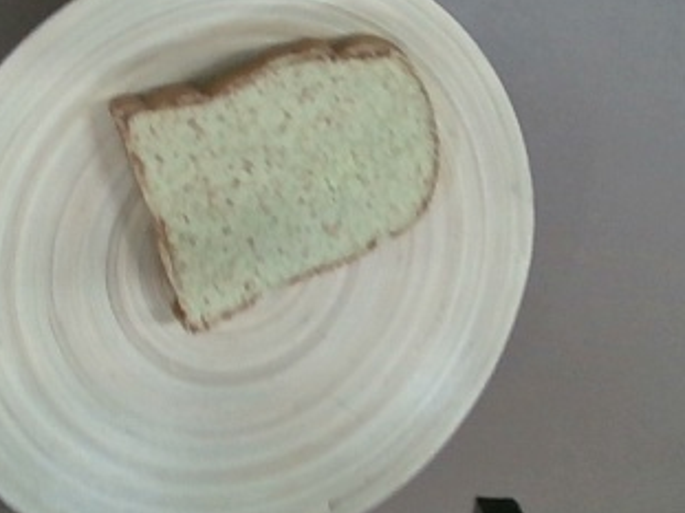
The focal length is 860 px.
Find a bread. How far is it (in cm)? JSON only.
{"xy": [278, 179], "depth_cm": 39.3}
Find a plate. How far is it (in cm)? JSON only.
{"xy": [49, 348], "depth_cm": 39.0}
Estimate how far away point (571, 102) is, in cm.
49.5
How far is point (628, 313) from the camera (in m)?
0.564
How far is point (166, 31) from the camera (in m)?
0.359
